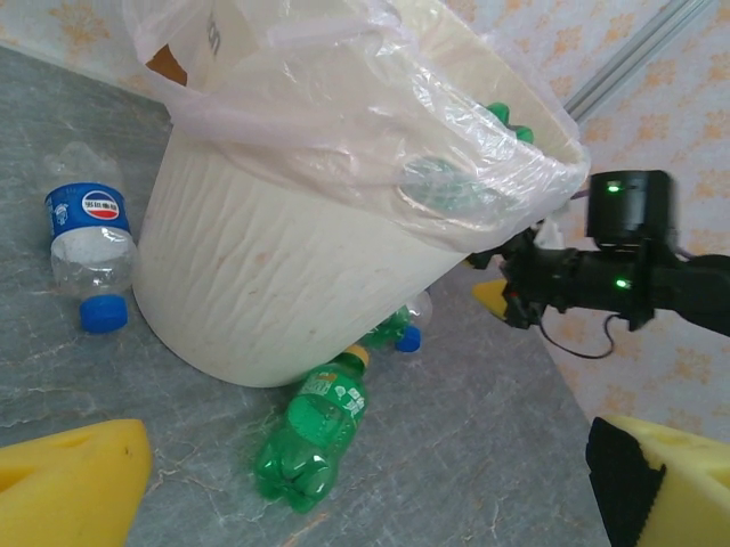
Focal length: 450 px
If an object at the centre and the blue cap seen at (103,312) were listed from right to left, would the blue cap seen at (103,312) be listed before or after the centre object?
1: after
2: before
Answer:
1
Suppose the blue cap seen at (103,312) gets packed so it sits right over the green bottle seen at (298,462). In the photo, does the blue cap seen at (103,312) move left or right?
1: right
2: left
Answer:
1
Quick one, camera's view: which side of the green bottle seen at (298,462) is farther from the gripper, right or left?
1: left
2: right
Answer:
1
